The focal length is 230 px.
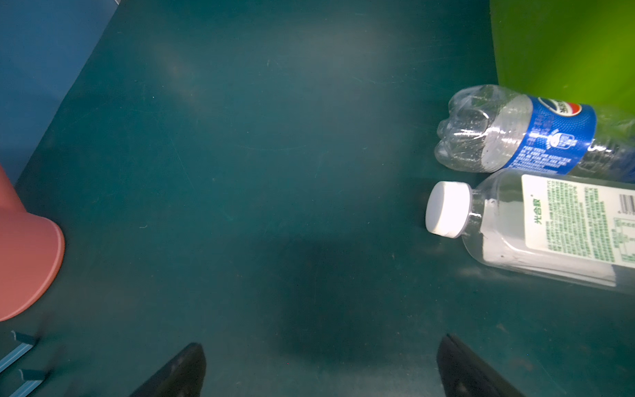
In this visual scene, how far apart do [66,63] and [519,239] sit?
0.562 meters

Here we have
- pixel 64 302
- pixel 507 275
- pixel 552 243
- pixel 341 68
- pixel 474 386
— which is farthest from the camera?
pixel 341 68

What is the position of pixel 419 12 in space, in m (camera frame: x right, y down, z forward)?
(0.129, -0.218, 0.307)

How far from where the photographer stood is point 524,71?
21.7 cm

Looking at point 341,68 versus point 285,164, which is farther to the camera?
point 341,68

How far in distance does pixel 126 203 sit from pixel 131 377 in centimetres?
14.8

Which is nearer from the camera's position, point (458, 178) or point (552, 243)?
point (552, 243)

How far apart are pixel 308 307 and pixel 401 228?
0.100m

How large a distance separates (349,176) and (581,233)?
16.4 centimetres

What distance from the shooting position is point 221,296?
0.190 metres

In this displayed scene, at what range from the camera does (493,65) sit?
263 millimetres

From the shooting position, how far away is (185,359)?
0.077 meters

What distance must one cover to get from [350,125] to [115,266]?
258mm

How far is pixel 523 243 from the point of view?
148 mm

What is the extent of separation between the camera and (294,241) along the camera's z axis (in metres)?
0.203

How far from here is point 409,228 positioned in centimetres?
19.9

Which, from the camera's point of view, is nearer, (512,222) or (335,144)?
(512,222)

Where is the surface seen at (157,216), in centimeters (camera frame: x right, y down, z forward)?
(-15.6, 1.7, 22.4)

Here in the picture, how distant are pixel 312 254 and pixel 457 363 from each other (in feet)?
0.434

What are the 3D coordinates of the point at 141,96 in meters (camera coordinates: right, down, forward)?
(-0.217, -0.117, 0.292)

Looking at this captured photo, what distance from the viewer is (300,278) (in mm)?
190

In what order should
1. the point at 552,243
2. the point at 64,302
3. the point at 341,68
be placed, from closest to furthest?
the point at 552,243 → the point at 64,302 → the point at 341,68

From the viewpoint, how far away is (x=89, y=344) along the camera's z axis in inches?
7.21
